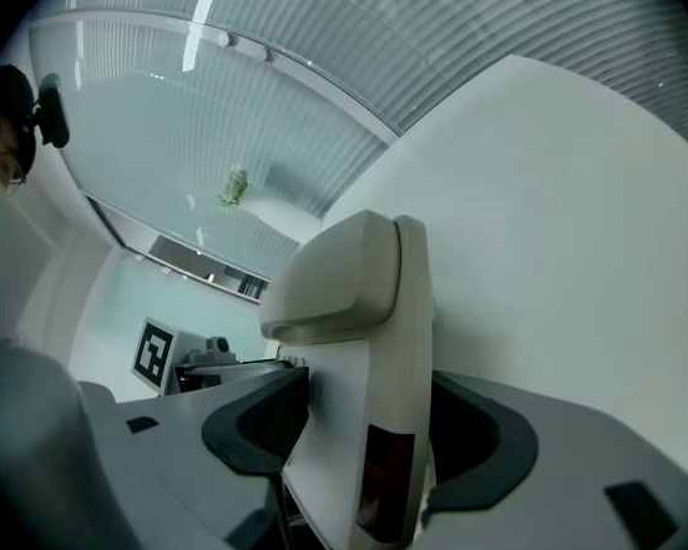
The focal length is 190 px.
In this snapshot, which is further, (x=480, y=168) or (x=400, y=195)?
(x=400, y=195)

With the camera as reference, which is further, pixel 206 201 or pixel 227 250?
pixel 227 250

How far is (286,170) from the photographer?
19.35 inches

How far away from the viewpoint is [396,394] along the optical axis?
0.216ft

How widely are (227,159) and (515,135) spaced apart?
66.1cm

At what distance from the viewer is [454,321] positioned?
0.12 m

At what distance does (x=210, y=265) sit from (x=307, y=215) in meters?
1.96

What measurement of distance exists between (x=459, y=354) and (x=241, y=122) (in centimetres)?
62.0

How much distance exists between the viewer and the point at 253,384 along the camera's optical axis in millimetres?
78

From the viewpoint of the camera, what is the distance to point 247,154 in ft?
1.50

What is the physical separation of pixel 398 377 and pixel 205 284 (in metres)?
2.19

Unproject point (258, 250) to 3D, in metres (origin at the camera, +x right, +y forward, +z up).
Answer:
(-0.410, 0.870, 0.118)

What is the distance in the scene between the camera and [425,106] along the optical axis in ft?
0.94

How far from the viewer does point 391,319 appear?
0.246 ft

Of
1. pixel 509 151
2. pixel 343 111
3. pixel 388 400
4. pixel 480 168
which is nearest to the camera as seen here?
pixel 388 400

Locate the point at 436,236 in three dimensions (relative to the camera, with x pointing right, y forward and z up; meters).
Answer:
(0.088, 0.164, 0.037)

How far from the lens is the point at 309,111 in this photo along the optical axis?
1.131ft

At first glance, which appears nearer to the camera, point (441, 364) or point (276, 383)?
point (276, 383)

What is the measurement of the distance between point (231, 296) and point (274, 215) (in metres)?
1.68

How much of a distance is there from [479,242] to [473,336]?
72 mm

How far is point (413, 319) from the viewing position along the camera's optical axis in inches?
2.82

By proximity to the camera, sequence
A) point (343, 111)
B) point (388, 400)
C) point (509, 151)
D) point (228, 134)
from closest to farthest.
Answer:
point (388, 400), point (509, 151), point (343, 111), point (228, 134)

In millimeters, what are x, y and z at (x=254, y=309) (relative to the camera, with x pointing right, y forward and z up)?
(-943, 1899, -365)
